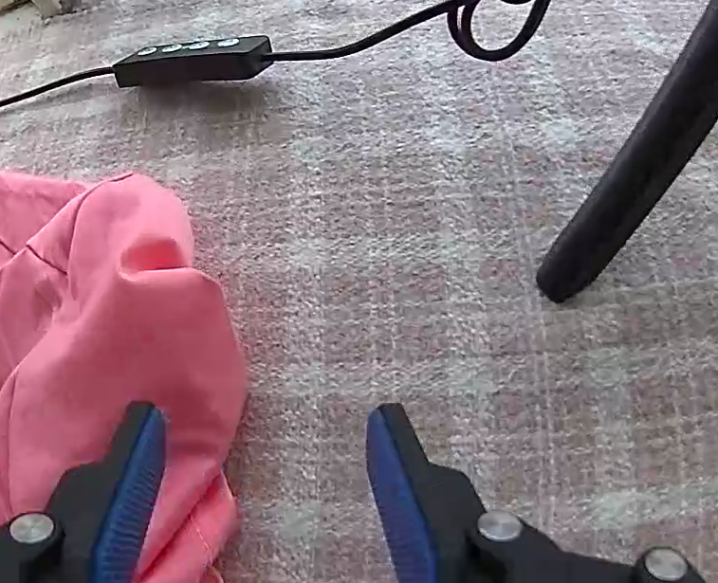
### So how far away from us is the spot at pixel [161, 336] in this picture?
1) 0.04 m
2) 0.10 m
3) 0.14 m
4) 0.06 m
3)

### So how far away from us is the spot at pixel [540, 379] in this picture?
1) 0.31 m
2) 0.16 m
2)

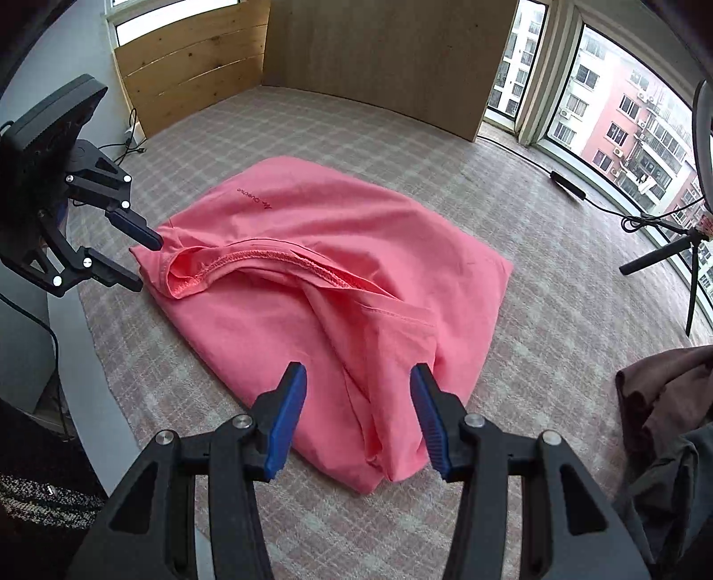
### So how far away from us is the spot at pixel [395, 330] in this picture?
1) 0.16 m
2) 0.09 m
1)

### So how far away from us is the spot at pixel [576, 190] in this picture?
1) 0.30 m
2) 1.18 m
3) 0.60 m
1)

